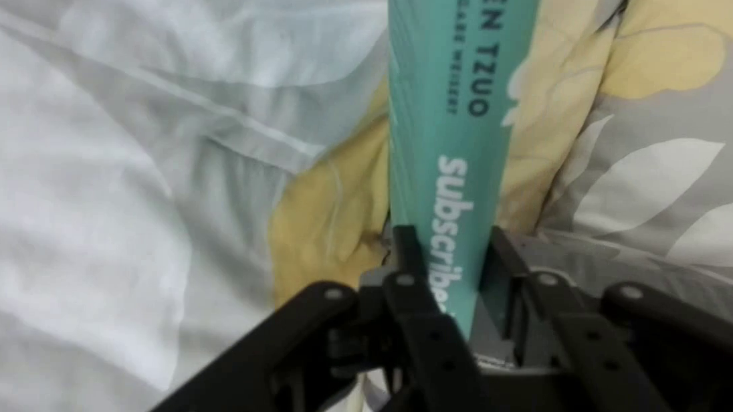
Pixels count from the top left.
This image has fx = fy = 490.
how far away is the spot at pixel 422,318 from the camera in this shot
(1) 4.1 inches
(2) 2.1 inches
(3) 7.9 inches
(1)
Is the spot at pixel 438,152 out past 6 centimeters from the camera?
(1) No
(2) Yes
(2)
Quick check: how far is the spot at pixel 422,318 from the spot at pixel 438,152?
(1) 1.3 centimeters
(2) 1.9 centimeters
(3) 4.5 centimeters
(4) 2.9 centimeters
(3)
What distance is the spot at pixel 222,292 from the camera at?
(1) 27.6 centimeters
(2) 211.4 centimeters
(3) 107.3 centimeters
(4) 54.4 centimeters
(1)
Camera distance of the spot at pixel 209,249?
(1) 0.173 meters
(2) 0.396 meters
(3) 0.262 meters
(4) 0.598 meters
(3)
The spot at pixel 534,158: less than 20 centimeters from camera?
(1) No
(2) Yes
(1)
